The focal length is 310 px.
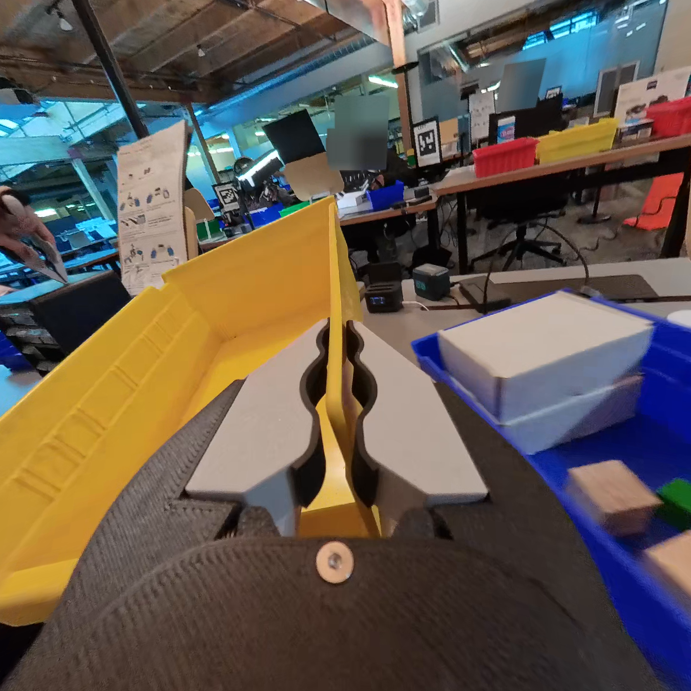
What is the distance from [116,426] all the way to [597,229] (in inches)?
141.28

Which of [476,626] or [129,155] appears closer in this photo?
[476,626]

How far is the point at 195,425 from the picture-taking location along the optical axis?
78mm

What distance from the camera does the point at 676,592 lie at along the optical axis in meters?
0.189

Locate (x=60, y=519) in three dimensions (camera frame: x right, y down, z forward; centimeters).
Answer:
(-16.8, 10.3, 17.9)

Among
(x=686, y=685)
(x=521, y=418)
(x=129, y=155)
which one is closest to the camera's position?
(x=686, y=685)

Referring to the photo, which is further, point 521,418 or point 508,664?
point 521,418

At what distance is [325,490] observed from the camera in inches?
6.91

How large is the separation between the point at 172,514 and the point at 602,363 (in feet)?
1.147

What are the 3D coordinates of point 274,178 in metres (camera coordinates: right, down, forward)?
(-0.541, -1.255, 2.366)

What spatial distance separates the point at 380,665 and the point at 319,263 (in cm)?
32.1

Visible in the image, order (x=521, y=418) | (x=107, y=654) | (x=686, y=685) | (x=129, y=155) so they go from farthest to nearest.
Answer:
(x=129, y=155) → (x=521, y=418) → (x=686, y=685) → (x=107, y=654)

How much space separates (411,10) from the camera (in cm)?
483.3

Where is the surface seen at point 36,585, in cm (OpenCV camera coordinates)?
(-14.0, 10.9, 13.8)

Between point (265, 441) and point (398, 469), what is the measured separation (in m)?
0.032

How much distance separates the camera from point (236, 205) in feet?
10.263

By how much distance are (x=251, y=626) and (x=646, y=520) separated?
1.048ft

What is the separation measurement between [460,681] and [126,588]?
5.1 cm

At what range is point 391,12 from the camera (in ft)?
16.553

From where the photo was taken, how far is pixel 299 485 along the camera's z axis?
69 mm

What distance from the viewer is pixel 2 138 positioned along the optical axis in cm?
479.2

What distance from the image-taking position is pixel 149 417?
255mm
